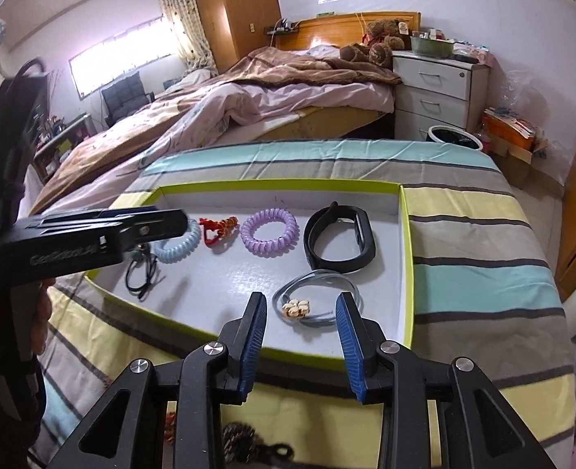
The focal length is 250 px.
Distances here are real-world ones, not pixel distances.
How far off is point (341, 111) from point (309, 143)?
73.8cm

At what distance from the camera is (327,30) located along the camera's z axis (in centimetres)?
147.1

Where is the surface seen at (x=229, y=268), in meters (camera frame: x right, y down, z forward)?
(-0.050, 0.028, 0.210)

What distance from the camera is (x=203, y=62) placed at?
2.205 m

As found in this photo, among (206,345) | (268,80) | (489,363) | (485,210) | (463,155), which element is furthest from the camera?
(268,80)

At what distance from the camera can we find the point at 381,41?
983 millimetres

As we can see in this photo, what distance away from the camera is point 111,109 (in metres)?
1.901

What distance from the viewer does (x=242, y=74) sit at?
1.682 m

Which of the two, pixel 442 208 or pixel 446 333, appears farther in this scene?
pixel 442 208

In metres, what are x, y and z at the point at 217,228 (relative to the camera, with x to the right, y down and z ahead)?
(-0.066, -0.005, 0.231)

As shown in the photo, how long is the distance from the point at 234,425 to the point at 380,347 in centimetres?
9.4

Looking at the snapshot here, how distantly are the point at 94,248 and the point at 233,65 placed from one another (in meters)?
2.343

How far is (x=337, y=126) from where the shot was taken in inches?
38.99

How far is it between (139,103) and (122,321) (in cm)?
266.8

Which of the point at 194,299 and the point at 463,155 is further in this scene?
the point at 463,155

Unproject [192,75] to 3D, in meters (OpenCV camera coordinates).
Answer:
(-1.042, -1.689, 2.172)

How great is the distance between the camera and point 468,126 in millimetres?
848

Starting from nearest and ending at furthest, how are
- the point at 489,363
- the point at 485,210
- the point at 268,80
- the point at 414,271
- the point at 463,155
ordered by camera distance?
the point at 489,363 → the point at 414,271 → the point at 485,210 → the point at 463,155 → the point at 268,80

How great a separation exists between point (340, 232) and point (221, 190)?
0.136m

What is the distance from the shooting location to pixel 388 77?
948 millimetres

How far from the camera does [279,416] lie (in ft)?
0.399

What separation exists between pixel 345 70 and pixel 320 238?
3.655ft

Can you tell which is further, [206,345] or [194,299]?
[194,299]
